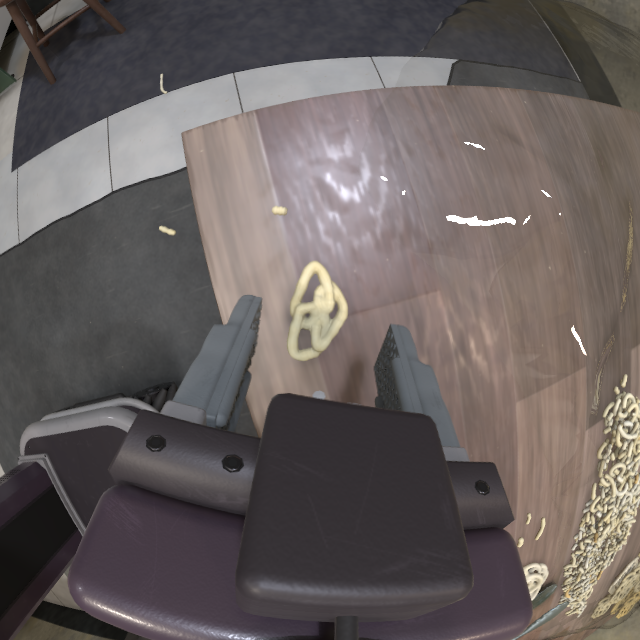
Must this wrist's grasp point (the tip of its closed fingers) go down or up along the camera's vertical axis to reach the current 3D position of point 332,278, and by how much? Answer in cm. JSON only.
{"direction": "up", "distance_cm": 3.5}

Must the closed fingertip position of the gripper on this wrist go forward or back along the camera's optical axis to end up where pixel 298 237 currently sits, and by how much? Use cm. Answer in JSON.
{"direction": "forward", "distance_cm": 5.6}

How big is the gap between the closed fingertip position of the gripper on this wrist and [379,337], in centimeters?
7.6

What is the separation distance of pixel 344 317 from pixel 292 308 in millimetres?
34

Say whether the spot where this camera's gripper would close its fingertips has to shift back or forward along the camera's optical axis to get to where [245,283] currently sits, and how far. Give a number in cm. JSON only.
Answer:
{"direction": "forward", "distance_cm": 5.6}

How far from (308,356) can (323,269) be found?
0.057 meters

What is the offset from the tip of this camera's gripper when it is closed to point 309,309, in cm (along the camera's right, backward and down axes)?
(-0.7, -4.6, -1.4)

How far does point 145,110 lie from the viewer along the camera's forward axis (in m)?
0.699

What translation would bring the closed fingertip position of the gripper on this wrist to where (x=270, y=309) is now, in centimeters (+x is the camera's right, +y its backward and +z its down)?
(-3.4, -5.8, -1.4)

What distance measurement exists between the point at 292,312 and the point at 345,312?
0.112ft

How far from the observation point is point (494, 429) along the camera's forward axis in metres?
0.234

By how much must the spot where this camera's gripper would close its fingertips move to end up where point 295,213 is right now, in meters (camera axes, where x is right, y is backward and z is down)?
(-0.017, -0.055, -0.080)

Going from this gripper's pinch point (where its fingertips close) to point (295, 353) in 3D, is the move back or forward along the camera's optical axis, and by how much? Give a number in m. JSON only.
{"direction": "forward", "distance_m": 0.050}

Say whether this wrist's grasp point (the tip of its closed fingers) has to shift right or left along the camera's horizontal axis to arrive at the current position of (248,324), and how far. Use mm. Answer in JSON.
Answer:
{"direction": "left", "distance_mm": 29}

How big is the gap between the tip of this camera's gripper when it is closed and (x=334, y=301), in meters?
0.052

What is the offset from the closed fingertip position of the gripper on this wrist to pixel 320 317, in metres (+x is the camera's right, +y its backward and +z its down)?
(0.000, -0.048, -0.009)

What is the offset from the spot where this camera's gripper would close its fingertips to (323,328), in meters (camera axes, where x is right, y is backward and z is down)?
(0.002, -0.050, -0.002)

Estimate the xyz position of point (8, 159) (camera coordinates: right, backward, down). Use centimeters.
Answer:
(-109.7, -66.3, -56.5)

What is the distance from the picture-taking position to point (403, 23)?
2.368 feet

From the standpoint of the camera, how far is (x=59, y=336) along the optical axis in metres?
0.725
